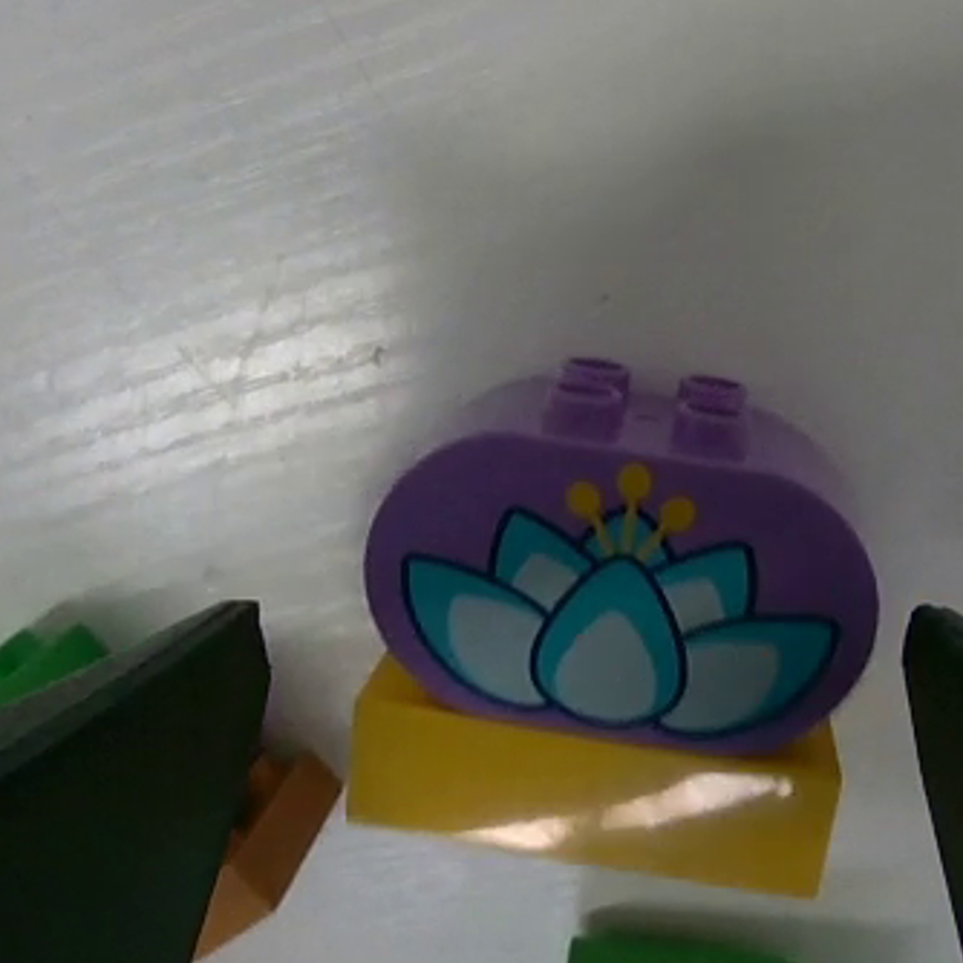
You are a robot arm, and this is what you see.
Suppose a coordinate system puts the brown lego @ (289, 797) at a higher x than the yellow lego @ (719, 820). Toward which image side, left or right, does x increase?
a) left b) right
a)
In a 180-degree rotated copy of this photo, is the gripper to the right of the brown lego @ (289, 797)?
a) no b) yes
a)
